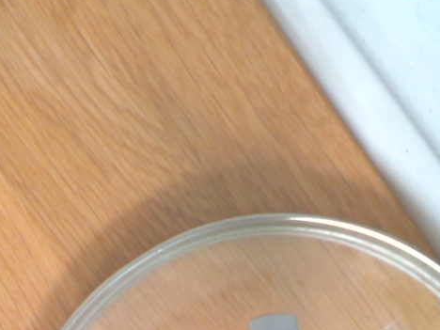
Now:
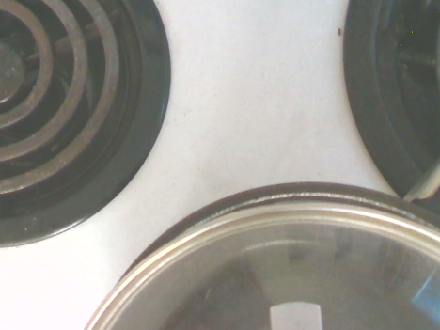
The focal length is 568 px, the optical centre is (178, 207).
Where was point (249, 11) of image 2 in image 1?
out of view
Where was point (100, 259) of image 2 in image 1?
out of view
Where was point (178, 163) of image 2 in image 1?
out of view
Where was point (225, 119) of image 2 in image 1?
out of view
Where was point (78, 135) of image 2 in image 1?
out of view
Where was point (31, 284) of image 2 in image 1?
out of view
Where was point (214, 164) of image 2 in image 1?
out of view
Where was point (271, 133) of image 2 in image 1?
out of view
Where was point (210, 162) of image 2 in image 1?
out of view
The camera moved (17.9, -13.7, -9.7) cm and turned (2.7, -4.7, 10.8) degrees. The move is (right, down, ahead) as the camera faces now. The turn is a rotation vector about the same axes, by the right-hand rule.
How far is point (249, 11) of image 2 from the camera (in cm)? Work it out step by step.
In image 1: out of view, so can't triangulate
Depth by eye ≈ 31.0 cm
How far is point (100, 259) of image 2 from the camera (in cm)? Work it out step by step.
In image 1: out of view, so can't triangulate
Depth by eye ≈ 29.7 cm
